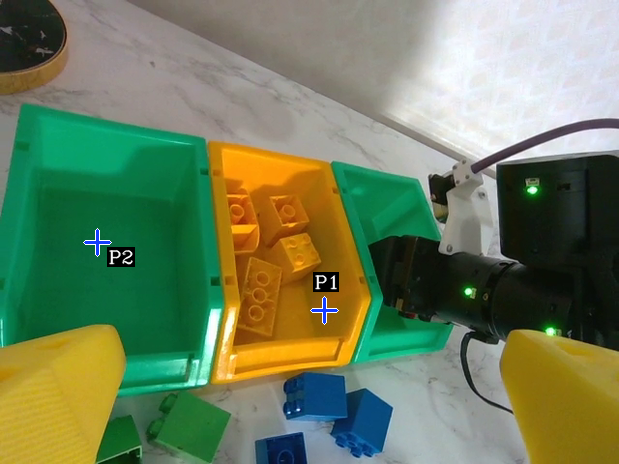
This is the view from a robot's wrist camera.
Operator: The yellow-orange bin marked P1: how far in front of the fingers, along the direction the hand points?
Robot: 19.2 centimetres.
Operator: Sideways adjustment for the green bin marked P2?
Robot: Left by 17.0 centimetres.
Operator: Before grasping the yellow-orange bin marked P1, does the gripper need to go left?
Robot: Nope.
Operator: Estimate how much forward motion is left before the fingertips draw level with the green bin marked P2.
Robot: 18.1 centimetres.
